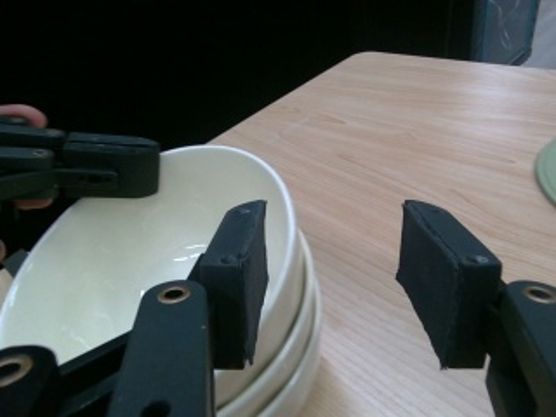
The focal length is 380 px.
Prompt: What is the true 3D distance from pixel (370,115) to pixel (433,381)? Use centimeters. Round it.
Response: 30cm

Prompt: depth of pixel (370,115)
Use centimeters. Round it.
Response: 41cm

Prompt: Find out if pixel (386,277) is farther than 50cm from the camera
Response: no

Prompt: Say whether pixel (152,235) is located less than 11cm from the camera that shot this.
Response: no

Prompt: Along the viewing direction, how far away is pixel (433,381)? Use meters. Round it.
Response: 0.19m

